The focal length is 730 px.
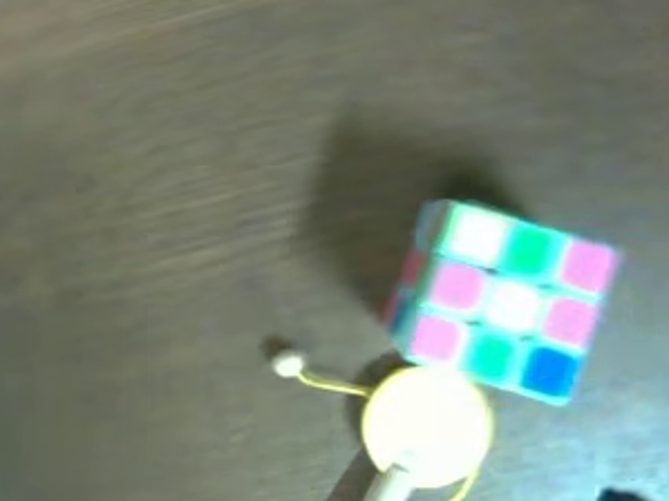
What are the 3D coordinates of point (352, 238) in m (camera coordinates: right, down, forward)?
(0.006, -0.005, 0.306)

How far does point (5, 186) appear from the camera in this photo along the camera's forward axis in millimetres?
294

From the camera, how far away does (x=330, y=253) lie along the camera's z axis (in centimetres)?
30.6

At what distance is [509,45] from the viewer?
0.307m

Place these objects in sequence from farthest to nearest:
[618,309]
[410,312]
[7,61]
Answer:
[618,309] → [7,61] → [410,312]

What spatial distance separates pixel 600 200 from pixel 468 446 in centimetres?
11.4

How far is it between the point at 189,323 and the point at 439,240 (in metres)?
0.113

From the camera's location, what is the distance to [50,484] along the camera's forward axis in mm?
303

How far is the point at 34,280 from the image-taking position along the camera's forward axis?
0.297 meters

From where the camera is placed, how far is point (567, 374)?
0.843 feet

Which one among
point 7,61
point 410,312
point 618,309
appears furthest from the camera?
point 618,309

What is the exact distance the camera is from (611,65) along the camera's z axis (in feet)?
1.018

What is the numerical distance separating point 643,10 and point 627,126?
46 mm

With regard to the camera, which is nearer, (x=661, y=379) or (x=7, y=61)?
(x=7, y=61)

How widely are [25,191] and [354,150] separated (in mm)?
140

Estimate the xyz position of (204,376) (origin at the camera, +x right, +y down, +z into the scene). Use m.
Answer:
(-0.056, 0.054, 0.305)

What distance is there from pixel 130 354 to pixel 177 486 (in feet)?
0.202

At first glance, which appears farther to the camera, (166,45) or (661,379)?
(661,379)

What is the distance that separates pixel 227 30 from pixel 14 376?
0.174 meters

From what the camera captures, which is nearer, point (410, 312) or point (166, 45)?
point (410, 312)

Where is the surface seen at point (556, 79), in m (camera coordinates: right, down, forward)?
(0.087, -0.069, 0.309)

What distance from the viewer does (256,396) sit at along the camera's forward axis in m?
0.307

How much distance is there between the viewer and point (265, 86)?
30.0cm
